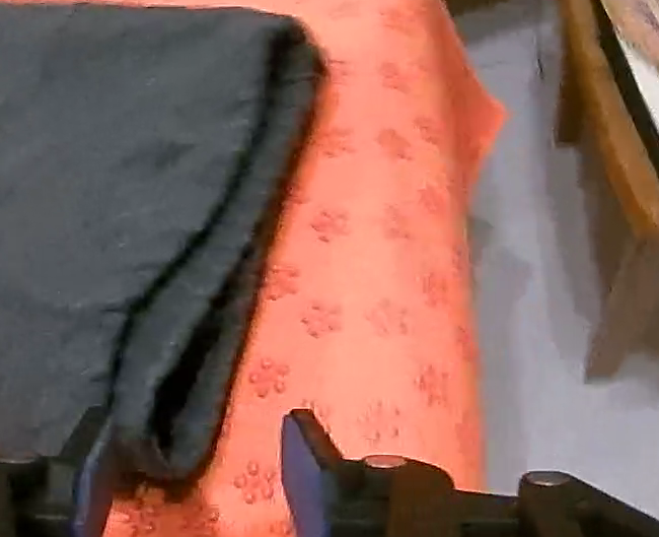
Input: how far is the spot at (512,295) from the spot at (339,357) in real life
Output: ~84.0 cm
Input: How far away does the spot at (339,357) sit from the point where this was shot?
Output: ~20.0 cm
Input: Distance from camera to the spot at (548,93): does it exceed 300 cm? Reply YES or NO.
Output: NO
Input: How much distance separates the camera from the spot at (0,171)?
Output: ~24.2 cm
